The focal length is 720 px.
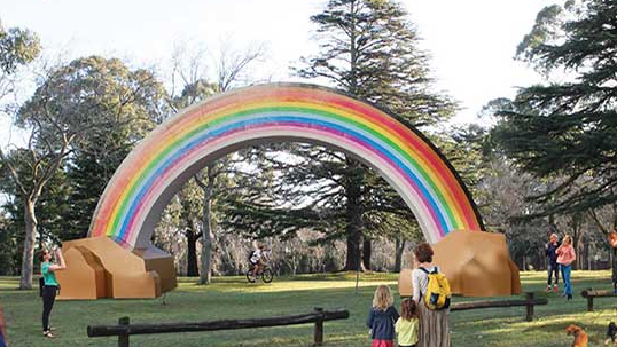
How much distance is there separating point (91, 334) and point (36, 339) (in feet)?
12.2

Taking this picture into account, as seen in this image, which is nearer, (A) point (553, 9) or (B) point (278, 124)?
(B) point (278, 124)

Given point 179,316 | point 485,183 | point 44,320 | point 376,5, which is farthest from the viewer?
point 485,183

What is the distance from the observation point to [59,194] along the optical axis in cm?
4833

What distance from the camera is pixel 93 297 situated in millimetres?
17705

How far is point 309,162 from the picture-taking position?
124 feet

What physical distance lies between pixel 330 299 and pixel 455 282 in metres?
4.48

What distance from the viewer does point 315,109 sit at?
1788cm

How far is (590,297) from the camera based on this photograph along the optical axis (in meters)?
14.4

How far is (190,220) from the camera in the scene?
42948 mm

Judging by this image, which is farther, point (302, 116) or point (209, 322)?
point (302, 116)

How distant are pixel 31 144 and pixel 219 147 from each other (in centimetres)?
1256

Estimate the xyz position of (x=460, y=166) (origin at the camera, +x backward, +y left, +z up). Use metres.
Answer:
(-36.99, -7.78, 0.35)

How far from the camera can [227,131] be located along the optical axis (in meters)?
18.0

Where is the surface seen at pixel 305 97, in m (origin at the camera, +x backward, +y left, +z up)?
(-17.91, 0.07, 1.88)

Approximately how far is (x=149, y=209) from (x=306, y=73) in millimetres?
21841

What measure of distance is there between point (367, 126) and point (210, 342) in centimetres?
777

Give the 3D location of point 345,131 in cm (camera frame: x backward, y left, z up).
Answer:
(-1771, -92, 104)

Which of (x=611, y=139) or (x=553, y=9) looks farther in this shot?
(x=553, y=9)

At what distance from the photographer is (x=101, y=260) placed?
58.9 feet

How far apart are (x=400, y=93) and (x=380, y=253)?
741 inches

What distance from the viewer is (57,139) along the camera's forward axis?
2741 cm

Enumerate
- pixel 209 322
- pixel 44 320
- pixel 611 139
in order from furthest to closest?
pixel 611 139 > pixel 44 320 > pixel 209 322
